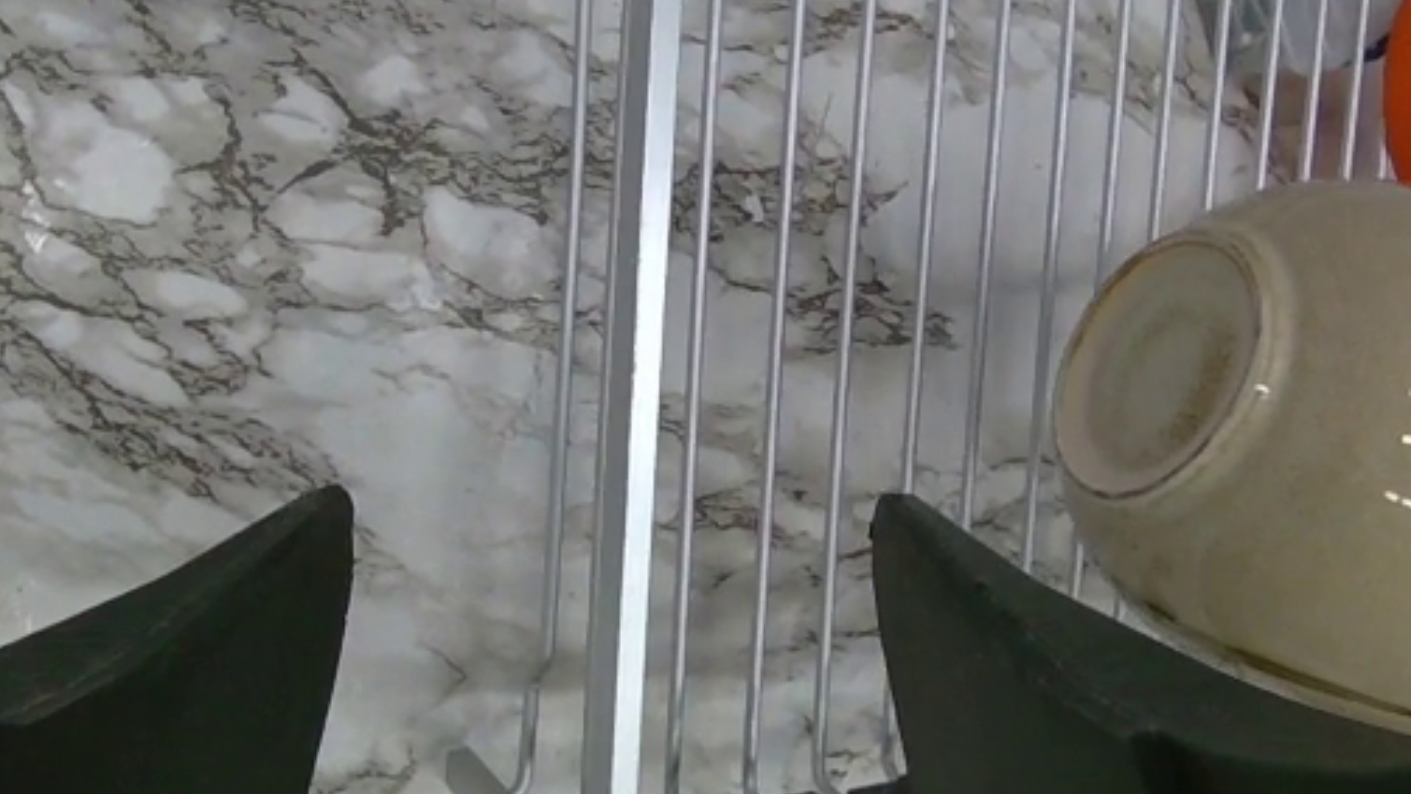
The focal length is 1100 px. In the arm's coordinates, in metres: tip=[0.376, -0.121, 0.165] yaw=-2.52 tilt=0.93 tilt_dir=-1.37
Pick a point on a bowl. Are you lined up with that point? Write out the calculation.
Bowl: at (1303, 405)
Going straight down, the gripper lands at: (357, 425)
Error right in the picture ≈ 0.127 m
Error up in the picture ≈ 0.011 m
Picture right, in the arm's axes = (cos(yaw), sin(yaw)) = (cos(-2.52), sin(-2.52)) = (-0.813, -0.582)
Picture up, in the arm's axes = (-sin(yaw), cos(yaw)) = (0.582, -0.813)
Move = error right · picture right + error up · picture up = 0.127 · (-0.813, -0.582) + 0.011 · (0.582, -0.813) = (-0.097, -0.083) m
Target = tip + move = (0.376, -0.121) + (-0.097, -0.083) = (0.279, -0.204) m
Distance to move = √((-0.097)² + (-0.083)²) = 0.128 m
Lined up (within 0.02 m)? 0.128 ≥ 0.02, so no
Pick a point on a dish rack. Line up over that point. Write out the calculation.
Dish rack: at (1047, 35)
Going straight down, the gripper lands at: (357, 425)
Error right in the picture ≈ 0.237 m
Error up in the picture ≈ 0.124 m
Picture right, in the arm's axes = (cos(yaw), sin(yaw)) = (cos(-2.52), sin(-2.52)) = (-0.813, -0.582)
Picture up, in the arm's axes = (-sin(yaw), cos(yaw)) = (0.582, -0.813)
Move = error right · picture right + error up · picture up = 0.237 · (-0.813, -0.582) + 0.124 · (0.582, -0.813) = (-0.121, -0.239) m
Target = tip + move = (0.376, -0.121) + (-0.121, -0.239) = (0.255, -0.360) m
Distance to move = √((-0.121)² + (-0.239)²) = 0.268 m
Already lined up (within 0.02 m)? 0.268 ≥ 0.02, so no
